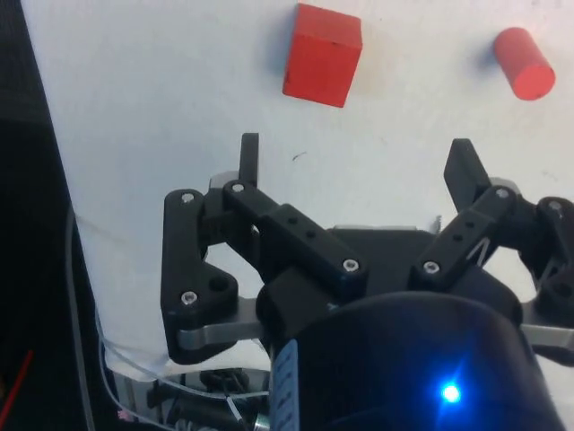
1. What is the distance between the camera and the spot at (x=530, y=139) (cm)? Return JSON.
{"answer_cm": 48.1}
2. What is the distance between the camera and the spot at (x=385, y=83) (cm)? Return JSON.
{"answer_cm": 45.5}
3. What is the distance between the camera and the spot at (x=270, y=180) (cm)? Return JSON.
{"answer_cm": 53.3}
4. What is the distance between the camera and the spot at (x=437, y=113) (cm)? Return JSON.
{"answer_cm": 47.1}
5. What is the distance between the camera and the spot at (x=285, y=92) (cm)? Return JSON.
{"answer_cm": 41.2}
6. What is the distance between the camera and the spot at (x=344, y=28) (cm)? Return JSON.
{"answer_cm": 39.8}
